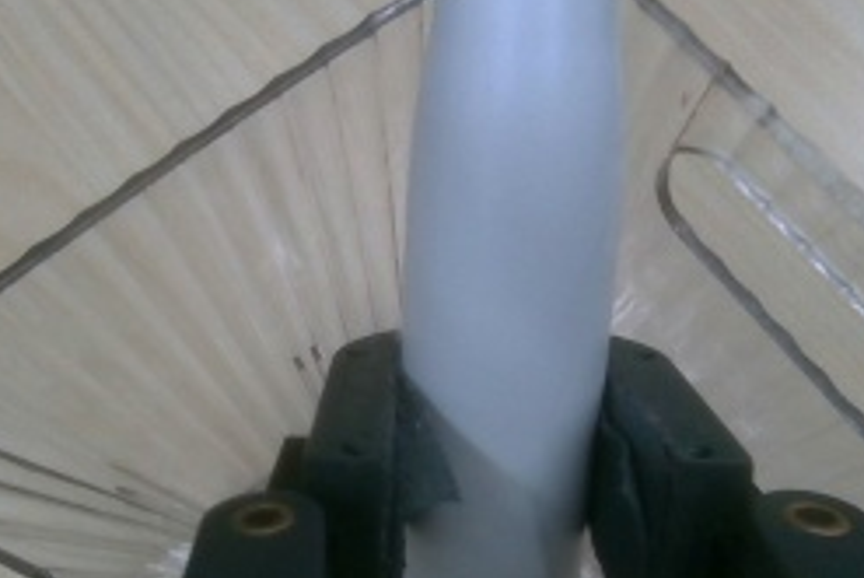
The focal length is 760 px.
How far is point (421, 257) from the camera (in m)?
0.088
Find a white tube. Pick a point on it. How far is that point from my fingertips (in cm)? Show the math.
Where the fingertips would meet: pixel (482, 387), depth: about 11.2 cm
White tube: pixel (519, 127), depth: about 7.9 cm
Ahead = object depth - fingertip depth = 7.9 - 11.2 = -3.3 cm
Right of the fingertips: about 0.1 cm
Down from the fingertips: about -2.9 cm
Total distance = sqrt(ahead^2 + right^2 + down^2) = sqrt((-3.3)^2 + 0.1^2 + (-2.9)^2) = 4.4 cm
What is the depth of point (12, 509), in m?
0.176
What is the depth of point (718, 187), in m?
0.209
